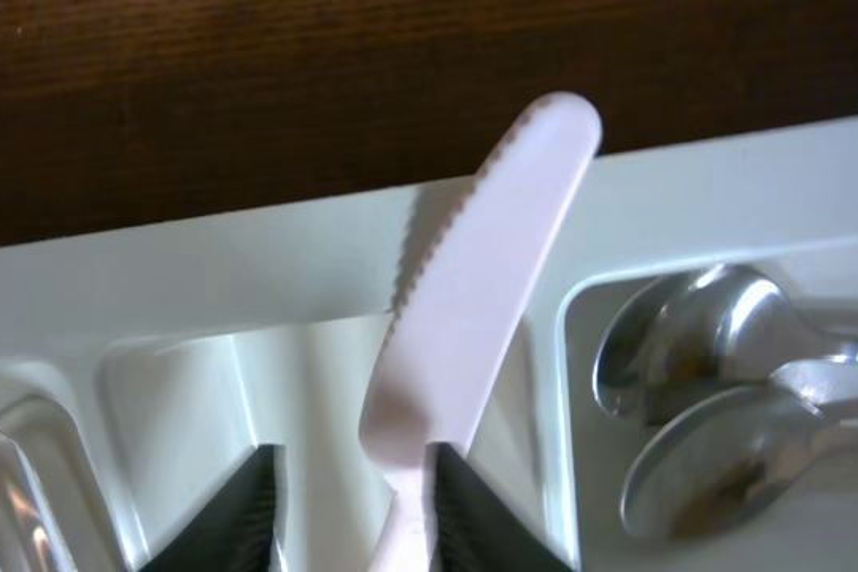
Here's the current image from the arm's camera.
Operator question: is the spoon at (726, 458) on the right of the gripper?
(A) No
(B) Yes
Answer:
B
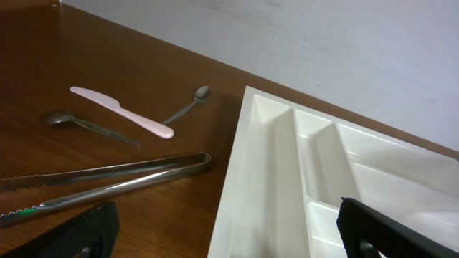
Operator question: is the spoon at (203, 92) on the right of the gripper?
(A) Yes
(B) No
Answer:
B
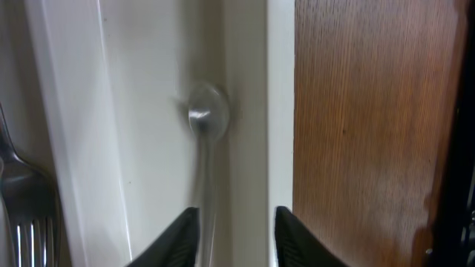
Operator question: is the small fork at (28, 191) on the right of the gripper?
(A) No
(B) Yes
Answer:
A
